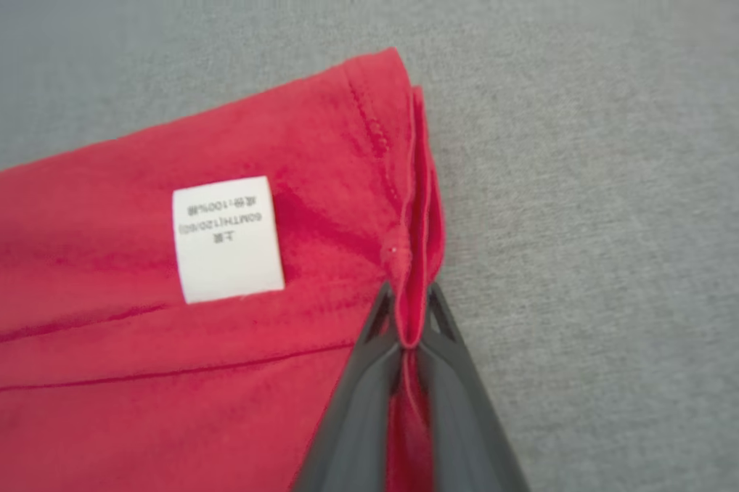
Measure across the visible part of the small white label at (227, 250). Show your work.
Real size ~ 3.3 cm
Opposite edges: (217, 183), (234, 296)
Apparent size = sqrt((234 - 217)**2 + (296 - 183)**2) = 114 px
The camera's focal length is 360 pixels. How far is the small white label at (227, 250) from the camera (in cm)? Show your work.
Distance from the camera = focal length * real size / apparent size = 360 * 3.3 / 114 = 10.4 cm
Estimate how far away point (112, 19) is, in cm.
19.3
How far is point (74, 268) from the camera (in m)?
0.109
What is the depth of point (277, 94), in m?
0.130
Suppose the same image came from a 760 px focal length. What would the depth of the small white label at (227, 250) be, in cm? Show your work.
Distance from the camera = focal length * real size / apparent size = 760 * 3.3 / 114 = 22.0 cm
